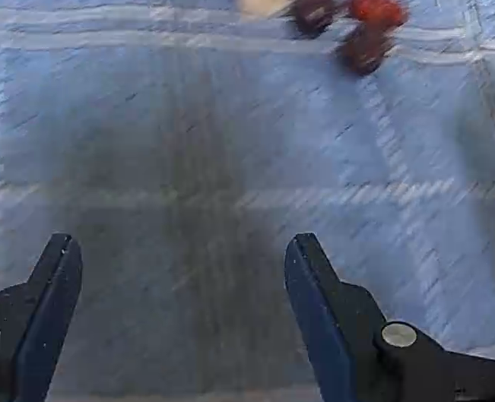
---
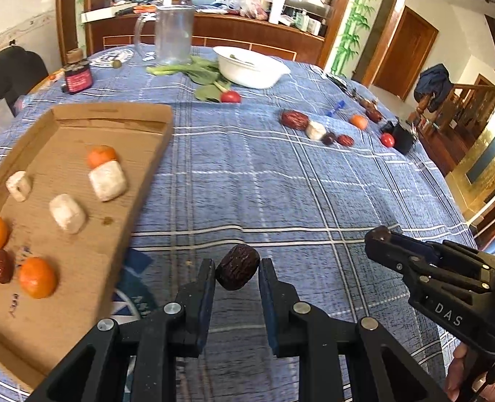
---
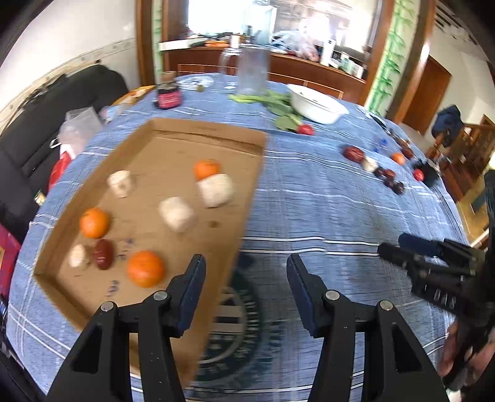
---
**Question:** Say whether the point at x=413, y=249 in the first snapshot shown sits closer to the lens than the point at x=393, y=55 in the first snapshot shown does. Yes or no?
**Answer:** yes

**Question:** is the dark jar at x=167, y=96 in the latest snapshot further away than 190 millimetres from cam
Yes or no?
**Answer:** yes

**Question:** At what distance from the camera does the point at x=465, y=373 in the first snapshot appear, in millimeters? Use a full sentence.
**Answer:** Looking through the camera, the point at x=465, y=373 in the first snapshot is about 79 millimetres away.

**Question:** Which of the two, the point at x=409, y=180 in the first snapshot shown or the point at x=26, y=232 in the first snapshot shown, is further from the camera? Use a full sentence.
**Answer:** Of the point at x=409, y=180 in the first snapshot shown and the point at x=26, y=232 in the first snapshot shown, the one sitting further away is the point at x=409, y=180 in the first snapshot shown.

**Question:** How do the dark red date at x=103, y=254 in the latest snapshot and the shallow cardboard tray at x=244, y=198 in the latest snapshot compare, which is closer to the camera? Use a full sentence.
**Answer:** Between the dark red date at x=103, y=254 in the latest snapshot and the shallow cardboard tray at x=244, y=198 in the latest snapshot, the one closer to the camera is the dark red date.

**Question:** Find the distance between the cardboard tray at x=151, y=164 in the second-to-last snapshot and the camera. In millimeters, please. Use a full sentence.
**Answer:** Along the camera's viewing axis, the cardboard tray at x=151, y=164 in the second-to-last snapshot is 188 millimetres out.

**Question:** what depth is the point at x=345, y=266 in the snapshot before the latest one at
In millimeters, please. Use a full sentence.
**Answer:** The point at x=345, y=266 in the snapshot before the latest one has a depth from the camera of 199 millimetres.

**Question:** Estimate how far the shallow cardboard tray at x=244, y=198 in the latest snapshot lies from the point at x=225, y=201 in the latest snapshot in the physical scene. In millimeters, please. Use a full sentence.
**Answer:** Going straight from the point at x=225, y=201 in the latest snapshot to the shallow cardboard tray at x=244, y=198 in the latest snapshot covers 29 millimetres.

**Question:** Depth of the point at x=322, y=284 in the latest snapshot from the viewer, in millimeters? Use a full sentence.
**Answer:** Measured from the camera, the point at x=322, y=284 in the latest snapshot is 84 millimetres away.

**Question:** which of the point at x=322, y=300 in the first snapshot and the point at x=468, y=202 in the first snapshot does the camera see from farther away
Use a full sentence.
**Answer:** Looking at the point at x=322, y=300 in the first snapshot and the point at x=468, y=202 in the first snapshot, the one further back is the point at x=468, y=202 in the first snapshot.

